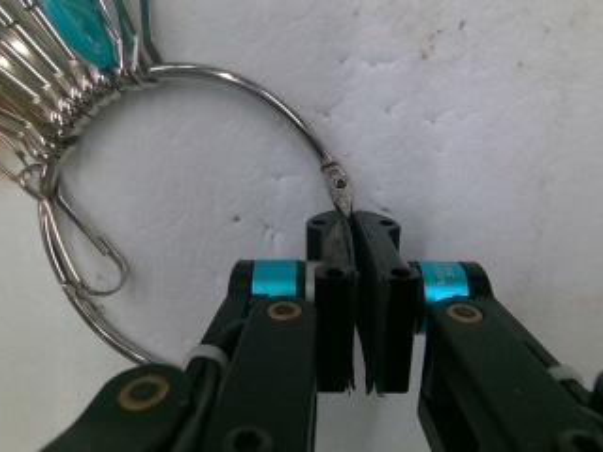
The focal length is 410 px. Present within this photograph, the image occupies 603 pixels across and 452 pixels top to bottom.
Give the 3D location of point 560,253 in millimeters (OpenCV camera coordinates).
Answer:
(67, 7, 104)

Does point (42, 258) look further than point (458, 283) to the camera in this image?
Yes

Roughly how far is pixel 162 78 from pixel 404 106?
0.196ft

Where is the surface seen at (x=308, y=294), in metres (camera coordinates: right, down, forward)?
(0.001, 0.013, 0.076)

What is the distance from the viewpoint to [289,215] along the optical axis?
110 millimetres

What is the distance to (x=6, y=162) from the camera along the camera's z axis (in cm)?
11.4

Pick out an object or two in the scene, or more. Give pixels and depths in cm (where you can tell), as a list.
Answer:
- teal tag (87,29): 9.1 cm
- metal key ring (338,185)

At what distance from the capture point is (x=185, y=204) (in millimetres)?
112

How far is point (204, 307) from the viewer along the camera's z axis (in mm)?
119

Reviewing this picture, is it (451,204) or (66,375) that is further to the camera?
(66,375)

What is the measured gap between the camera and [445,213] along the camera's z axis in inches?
4.14

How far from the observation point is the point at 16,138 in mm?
106

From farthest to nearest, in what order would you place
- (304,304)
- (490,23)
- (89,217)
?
1. (89,217)
2. (490,23)
3. (304,304)

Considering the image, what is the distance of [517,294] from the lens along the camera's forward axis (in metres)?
0.109

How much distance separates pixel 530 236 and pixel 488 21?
54 millimetres

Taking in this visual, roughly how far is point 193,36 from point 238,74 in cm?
1.4

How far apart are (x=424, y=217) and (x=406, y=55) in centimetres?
4.0

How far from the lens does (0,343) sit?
0.129 meters
